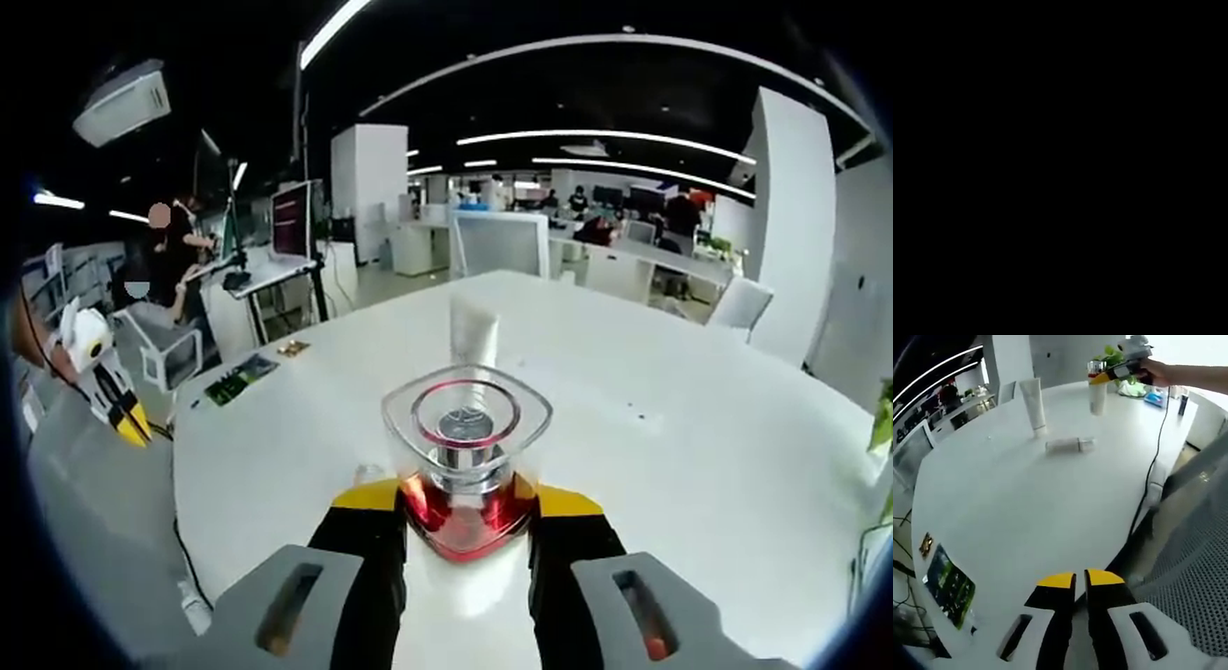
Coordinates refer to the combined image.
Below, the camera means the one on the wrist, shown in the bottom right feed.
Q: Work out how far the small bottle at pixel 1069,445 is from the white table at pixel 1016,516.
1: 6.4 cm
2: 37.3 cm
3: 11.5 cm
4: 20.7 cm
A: 4
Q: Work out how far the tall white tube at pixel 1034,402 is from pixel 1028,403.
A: 1.5 cm
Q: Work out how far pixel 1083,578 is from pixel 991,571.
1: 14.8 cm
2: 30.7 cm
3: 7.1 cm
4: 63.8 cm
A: 1
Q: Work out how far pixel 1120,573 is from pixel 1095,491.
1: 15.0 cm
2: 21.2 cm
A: 1
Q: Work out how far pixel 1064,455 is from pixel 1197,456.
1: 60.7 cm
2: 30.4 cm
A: 2
